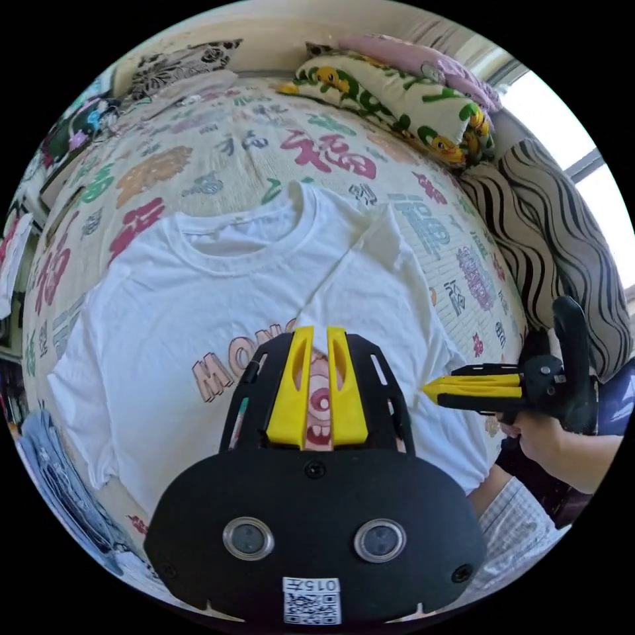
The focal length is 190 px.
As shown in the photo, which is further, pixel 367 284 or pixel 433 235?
pixel 433 235

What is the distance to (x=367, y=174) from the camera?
11.85 inches

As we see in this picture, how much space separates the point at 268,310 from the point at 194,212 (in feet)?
0.597

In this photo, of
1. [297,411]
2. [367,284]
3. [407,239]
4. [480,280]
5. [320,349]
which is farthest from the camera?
[480,280]

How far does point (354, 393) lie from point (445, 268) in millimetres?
349

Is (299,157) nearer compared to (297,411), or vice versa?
(297,411)

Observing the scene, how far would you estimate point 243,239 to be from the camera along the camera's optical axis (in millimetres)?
204

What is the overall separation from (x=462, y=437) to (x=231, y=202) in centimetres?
53.6

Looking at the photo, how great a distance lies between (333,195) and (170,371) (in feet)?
1.082

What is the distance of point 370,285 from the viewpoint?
0.778ft

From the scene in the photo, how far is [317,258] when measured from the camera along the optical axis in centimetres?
22.4

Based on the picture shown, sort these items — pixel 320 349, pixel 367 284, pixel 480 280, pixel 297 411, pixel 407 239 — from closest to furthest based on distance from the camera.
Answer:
1. pixel 297 411
2. pixel 320 349
3. pixel 367 284
4. pixel 407 239
5. pixel 480 280

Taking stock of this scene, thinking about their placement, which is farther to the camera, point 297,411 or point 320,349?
point 320,349

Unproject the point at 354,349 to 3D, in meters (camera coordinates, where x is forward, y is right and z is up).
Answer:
(0.099, 0.019, -0.014)

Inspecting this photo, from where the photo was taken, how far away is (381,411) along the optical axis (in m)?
0.068

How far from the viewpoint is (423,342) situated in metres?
0.246

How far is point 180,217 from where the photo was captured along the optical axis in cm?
18.7

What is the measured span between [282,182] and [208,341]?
25.4 cm

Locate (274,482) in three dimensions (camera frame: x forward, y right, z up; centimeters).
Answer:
(4.1, -1.3, -4.6)

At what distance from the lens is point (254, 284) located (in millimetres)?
198

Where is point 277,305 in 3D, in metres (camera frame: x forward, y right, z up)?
(0.201, -0.046, 0.020)

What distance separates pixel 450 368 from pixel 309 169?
0.414 meters

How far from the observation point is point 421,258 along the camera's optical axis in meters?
0.282
